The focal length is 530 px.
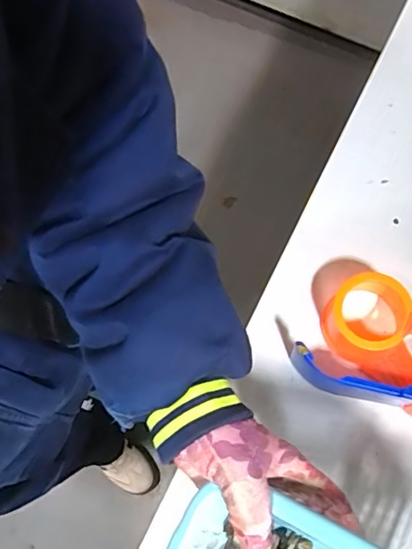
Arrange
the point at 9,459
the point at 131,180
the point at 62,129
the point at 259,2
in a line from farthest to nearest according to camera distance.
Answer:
the point at 259,2 → the point at 9,459 → the point at 131,180 → the point at 62,129

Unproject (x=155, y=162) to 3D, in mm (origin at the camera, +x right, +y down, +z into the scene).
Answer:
(-28, -65, 340)

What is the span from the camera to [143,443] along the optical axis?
119.4cm

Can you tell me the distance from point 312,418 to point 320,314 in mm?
106

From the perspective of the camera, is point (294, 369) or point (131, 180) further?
point (294, 369)

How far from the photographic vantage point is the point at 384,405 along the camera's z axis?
492 millimetres

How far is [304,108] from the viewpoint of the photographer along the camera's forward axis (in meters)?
1.543

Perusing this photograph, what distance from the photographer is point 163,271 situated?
32.3 cm

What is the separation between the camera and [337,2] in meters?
1.332

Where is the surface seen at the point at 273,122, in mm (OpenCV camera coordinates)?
(208, -432, 1605)

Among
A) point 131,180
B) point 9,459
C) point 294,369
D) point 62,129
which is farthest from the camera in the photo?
point 294,369

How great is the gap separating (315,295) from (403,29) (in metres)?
0.328

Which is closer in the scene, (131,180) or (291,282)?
(131,180)

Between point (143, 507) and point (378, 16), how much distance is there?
1.238m

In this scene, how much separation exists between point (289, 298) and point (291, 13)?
3.833 ft

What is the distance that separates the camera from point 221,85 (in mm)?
1644

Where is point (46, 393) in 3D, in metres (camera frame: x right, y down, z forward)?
(-0.106, 0.084, 0.372)

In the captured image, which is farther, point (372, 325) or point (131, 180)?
point (372, 325)

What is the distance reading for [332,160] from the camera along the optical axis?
575mm

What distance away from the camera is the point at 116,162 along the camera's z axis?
1.073 feet

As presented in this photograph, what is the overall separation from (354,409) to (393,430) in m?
0.043

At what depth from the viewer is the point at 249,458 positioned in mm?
302

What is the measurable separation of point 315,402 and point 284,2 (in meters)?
1.248
